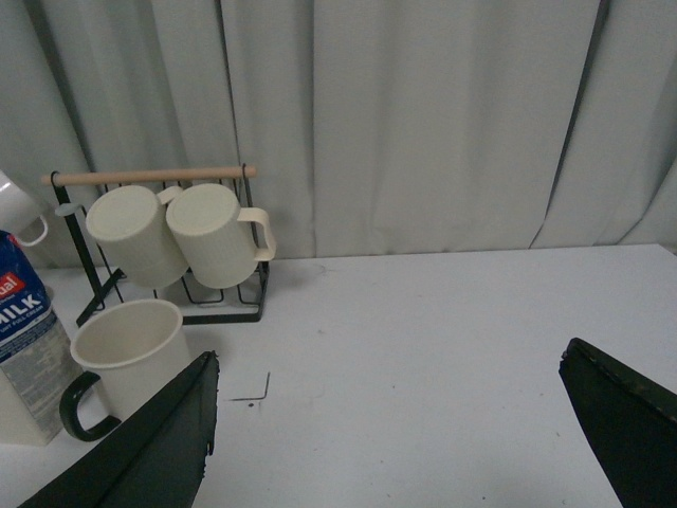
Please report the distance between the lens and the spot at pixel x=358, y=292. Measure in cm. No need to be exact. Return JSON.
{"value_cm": 58}
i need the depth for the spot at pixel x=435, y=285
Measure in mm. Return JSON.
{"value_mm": 593}
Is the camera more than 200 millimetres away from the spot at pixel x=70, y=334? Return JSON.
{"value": true}
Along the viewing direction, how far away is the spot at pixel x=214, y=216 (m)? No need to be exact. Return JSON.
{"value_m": 0.43}
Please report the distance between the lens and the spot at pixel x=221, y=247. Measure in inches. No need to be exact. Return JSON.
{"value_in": 17}
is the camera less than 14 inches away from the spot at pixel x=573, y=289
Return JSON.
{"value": false}
